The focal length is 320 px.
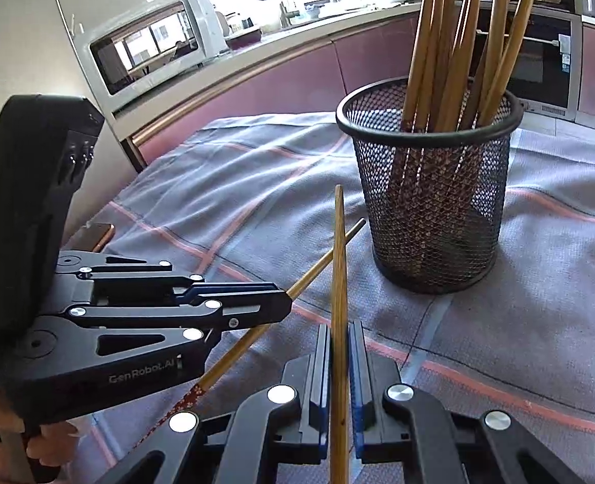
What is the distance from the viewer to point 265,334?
176mm

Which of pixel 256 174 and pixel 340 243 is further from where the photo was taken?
pixel 256 174

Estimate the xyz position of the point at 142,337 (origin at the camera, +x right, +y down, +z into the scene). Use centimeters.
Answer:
(-5.7, 3.4, 10.1)

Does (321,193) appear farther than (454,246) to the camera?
Yes

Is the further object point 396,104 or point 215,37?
point 215,37

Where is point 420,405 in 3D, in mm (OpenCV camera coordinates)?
(30, 41, 67)

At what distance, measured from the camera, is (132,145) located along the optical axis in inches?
22.07

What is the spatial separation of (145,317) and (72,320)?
0.032m

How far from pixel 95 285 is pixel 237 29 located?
1416 millimetres

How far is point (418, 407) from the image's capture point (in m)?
0.066

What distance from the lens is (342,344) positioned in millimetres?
111

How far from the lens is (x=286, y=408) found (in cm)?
7.3

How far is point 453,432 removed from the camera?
0.056 metres

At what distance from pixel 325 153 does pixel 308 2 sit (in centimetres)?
191.8

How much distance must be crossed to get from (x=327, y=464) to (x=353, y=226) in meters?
0.152

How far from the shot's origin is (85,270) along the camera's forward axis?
13.7cm

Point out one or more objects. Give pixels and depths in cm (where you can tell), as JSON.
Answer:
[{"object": "black mesh holder", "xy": [432, 209]}, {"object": "chopstick", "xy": [314, 273], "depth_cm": 18.5}]

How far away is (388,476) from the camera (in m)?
0.102
